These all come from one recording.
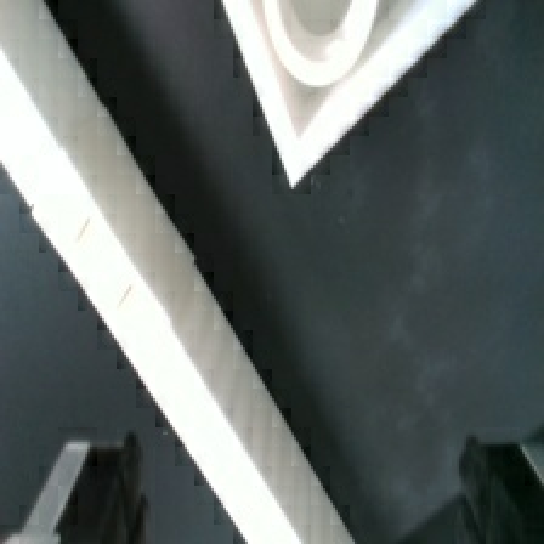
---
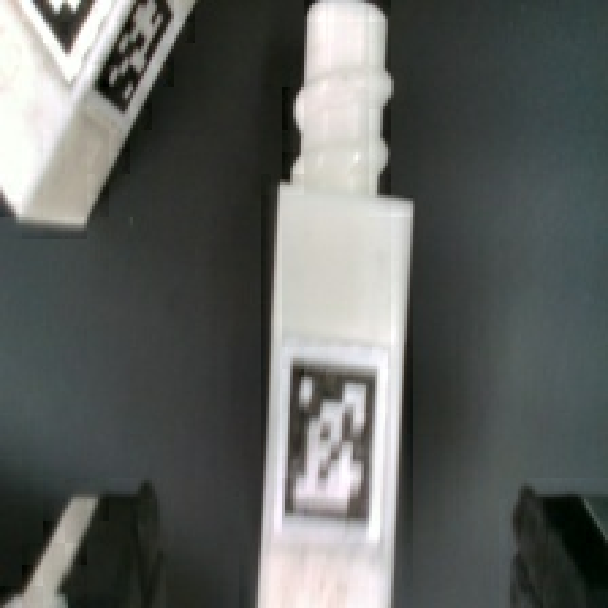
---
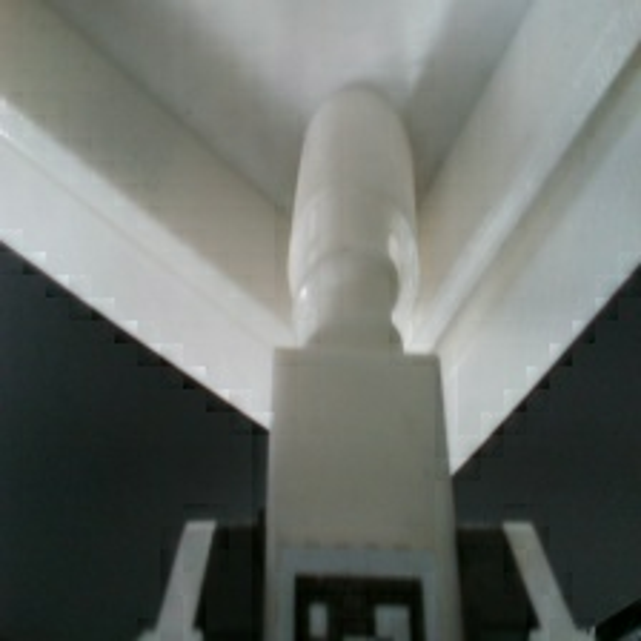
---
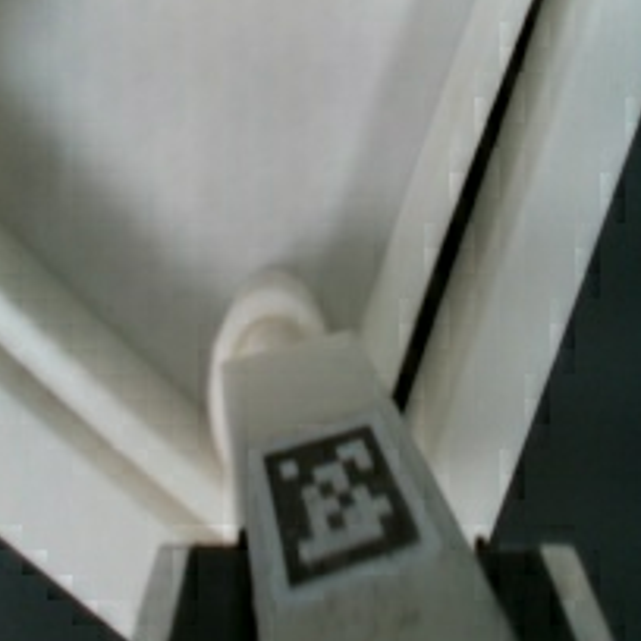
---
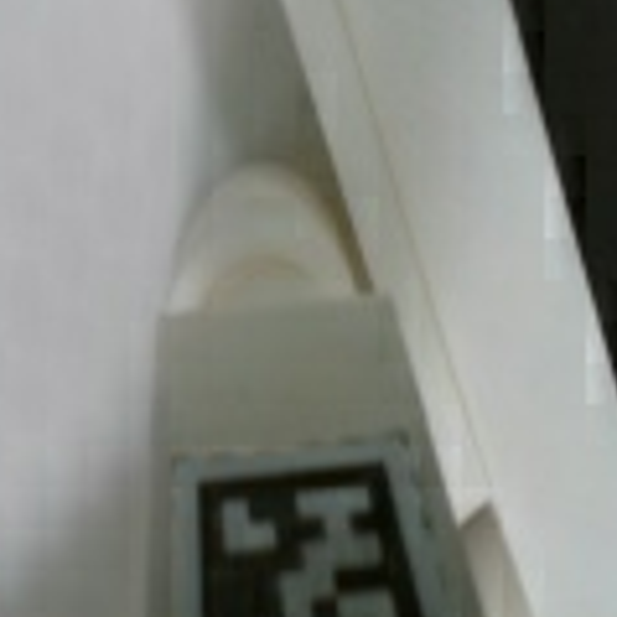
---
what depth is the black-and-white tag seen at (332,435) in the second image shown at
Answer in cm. approx. 9.6 centimetres
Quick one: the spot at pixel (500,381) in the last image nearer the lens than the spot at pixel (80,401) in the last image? yes
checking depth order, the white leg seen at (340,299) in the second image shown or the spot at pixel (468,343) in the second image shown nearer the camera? the white leg seen at (340,299) in the second image shown
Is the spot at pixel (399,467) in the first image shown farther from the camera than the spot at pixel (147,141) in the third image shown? yes
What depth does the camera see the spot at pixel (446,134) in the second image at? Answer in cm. approx. 12.6 centimetres
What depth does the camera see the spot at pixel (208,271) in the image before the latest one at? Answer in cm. approx. 14.6 centimetres
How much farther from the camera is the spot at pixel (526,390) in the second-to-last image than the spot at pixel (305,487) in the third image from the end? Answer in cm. 6.3 centimetres
